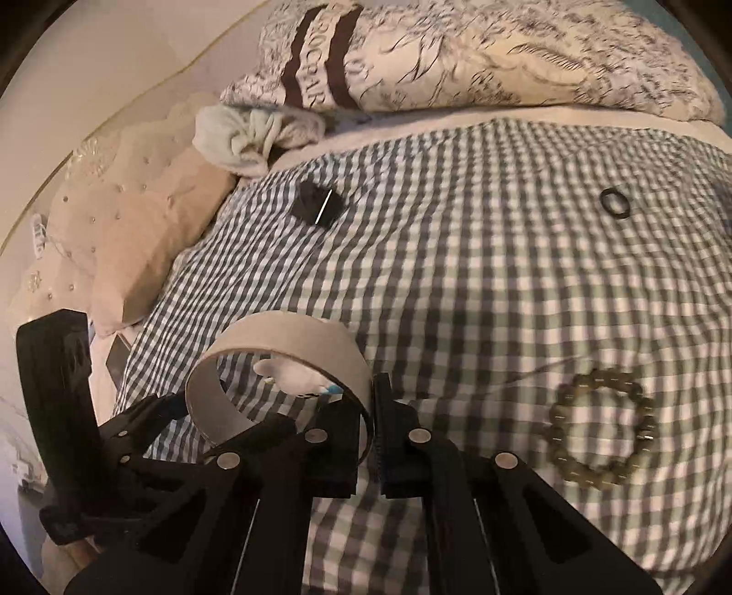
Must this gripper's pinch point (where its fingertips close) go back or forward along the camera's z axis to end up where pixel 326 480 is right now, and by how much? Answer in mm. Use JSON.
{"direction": "back", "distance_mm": 68}

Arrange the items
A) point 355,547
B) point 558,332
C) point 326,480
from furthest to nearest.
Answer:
1. point 558,332
2. point 355,547
3. point 326,480

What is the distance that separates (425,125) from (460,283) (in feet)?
1.178

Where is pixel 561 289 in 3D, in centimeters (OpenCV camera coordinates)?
(13.5, -1.3, 16.1)

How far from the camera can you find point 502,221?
0.214m

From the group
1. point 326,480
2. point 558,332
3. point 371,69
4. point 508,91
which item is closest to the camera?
point 326,480

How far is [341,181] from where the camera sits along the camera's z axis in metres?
0.358

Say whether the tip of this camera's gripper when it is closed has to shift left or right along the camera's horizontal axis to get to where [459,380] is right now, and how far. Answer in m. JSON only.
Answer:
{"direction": "right", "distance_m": 0.056}

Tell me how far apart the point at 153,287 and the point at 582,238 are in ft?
1.820

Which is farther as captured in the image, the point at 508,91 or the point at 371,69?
the point at 371,69

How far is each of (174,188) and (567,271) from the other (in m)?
0.683

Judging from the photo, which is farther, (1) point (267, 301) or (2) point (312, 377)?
(1) point (267, 301)

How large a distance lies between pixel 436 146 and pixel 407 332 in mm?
253

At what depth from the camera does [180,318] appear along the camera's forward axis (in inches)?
13.21

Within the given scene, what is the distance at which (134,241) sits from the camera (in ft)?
1.227

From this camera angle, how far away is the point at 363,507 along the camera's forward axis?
13.3 cm

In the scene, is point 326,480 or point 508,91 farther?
point 508,91

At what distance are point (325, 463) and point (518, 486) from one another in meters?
0.050

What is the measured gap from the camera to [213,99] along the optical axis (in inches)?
43.04

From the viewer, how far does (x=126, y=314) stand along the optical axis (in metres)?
0.308

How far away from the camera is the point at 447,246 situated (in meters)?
0.222

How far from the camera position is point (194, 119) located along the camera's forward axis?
102.0cm

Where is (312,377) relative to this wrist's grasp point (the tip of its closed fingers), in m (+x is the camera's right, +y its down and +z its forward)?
(-0.033, 0.005, 0.033)

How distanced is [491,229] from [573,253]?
7.3cm

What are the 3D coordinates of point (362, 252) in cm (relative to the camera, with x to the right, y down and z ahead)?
(-0.4, -5.0, 25.9)

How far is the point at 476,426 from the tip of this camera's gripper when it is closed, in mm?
68

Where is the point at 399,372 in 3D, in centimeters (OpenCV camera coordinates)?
(2.2, 4.3, 18.1)
